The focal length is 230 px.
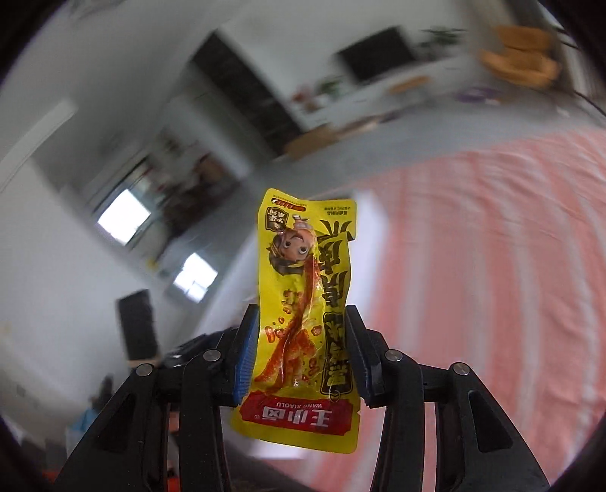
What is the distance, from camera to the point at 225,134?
3380 millimetres

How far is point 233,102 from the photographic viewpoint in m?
2.854

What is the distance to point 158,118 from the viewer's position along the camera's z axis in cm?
319.9

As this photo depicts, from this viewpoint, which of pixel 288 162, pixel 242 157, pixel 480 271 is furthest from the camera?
pixel 242 157

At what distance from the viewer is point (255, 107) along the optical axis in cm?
282.9

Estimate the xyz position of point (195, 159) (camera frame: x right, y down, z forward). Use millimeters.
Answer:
(-1964, -1666, 3804)

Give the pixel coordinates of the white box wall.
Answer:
[364,227]

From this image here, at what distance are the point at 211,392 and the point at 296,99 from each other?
3253mm

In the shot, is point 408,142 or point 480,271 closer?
point 480,271

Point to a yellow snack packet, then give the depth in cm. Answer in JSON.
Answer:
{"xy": [307, 303], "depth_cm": 11.7}

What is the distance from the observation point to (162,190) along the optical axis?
3770mm

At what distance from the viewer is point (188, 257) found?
121.18 inches

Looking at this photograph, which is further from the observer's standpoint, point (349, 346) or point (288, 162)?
point (288, 162)

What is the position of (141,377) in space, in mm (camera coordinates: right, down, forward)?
(-59, 48, 62)

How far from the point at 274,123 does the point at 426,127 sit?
211.0cm

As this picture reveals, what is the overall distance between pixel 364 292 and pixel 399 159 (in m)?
1.576

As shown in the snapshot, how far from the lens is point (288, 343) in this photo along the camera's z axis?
4.36 inches

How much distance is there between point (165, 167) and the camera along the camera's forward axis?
378.6cm

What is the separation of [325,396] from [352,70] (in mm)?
2993
